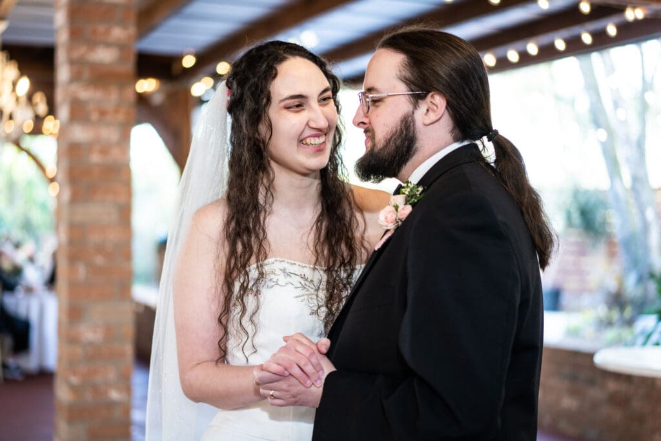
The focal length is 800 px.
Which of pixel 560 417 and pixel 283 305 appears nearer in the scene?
pixel 283 305

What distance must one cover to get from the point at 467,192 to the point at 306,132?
81 cm

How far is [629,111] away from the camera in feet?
24.7

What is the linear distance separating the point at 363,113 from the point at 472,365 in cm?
77

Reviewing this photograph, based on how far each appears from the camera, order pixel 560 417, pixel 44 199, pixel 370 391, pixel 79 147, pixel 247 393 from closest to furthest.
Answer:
pixel 370 391 < pixel 247 393 < pixel 79 147 < pixel 560 417 < pixel 44 199

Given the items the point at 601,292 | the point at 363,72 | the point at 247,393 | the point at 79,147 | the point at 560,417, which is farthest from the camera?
the point at 363,72

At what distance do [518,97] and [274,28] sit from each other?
3414mm

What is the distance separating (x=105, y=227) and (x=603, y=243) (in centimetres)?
650

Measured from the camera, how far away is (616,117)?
25.0 ft

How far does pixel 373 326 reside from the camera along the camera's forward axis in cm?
183

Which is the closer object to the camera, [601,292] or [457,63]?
[457,63]

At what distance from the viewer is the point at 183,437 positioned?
2621 millimetres

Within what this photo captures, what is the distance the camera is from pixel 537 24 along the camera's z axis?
22.3ft

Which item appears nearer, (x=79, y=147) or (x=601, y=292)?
(x=79, y=147)

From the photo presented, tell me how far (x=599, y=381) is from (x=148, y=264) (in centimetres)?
999

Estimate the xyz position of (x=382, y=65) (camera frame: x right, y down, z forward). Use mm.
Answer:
(130, -389, 2006)

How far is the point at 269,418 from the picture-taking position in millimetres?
2422

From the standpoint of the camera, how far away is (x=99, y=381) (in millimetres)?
4281

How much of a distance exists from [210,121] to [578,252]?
7.45 metres

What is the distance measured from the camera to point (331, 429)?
1.82 meters

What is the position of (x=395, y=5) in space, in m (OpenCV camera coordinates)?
(0.55, -1.81, 6.73)

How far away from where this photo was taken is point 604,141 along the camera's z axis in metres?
7.81

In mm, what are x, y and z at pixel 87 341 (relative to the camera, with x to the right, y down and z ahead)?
(-1298, 648, 4266)
